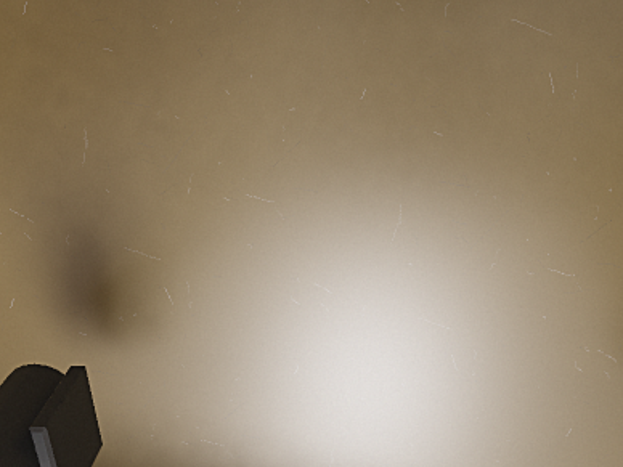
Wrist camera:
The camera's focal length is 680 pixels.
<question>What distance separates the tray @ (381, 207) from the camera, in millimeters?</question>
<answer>111</answer>
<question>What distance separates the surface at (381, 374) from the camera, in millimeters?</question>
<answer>124</answer>
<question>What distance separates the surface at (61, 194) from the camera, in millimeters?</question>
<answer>118</answer>
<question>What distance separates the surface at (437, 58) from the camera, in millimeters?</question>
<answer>101</answer>
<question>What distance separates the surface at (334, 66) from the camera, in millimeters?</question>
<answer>103</answer>
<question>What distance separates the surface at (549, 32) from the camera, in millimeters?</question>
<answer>97</answer>
